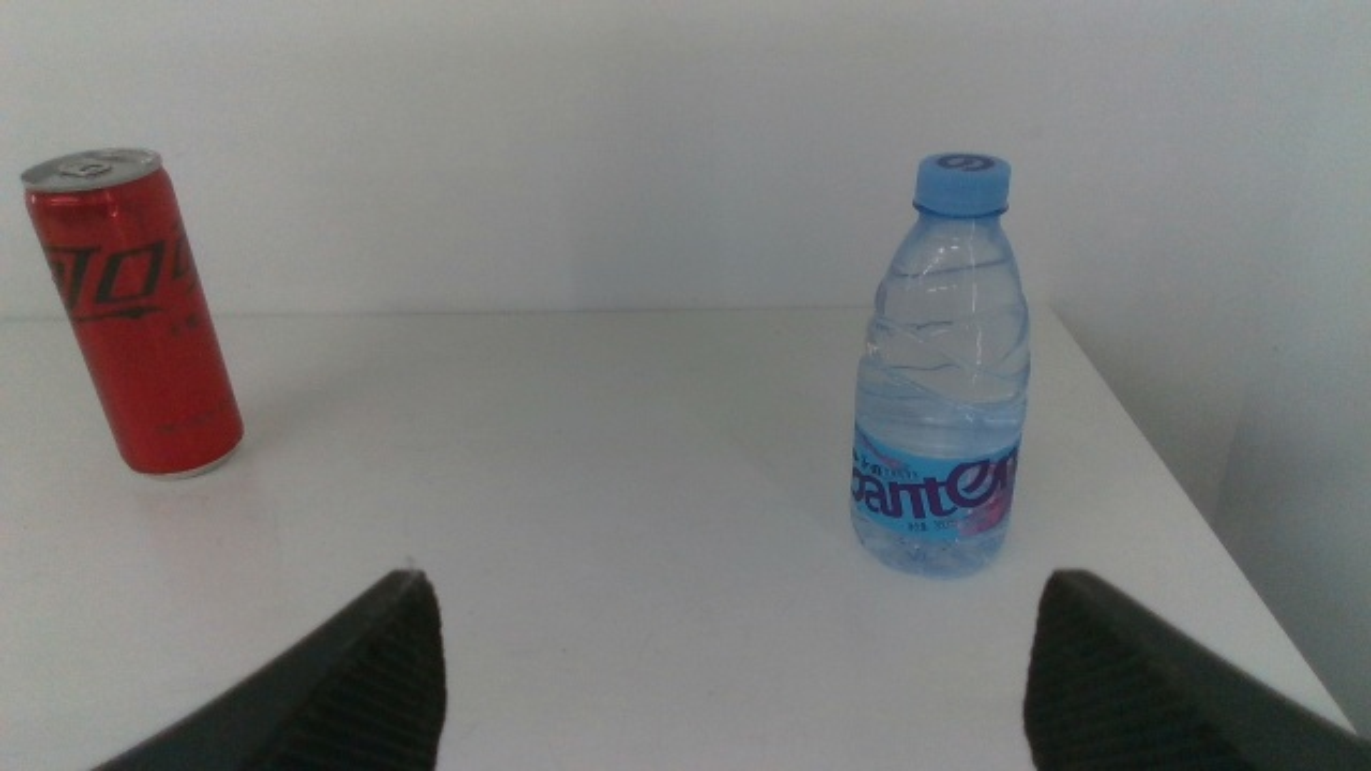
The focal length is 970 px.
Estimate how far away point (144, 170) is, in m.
0.422
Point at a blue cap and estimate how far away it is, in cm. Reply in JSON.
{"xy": [965, 178], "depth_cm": 33.6}
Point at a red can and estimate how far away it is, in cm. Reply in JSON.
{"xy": [101, 195], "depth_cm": 40.6}
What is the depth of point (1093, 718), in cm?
10.1
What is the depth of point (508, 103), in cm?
58.0
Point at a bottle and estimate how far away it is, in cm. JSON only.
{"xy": [945, 360], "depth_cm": 36.1}
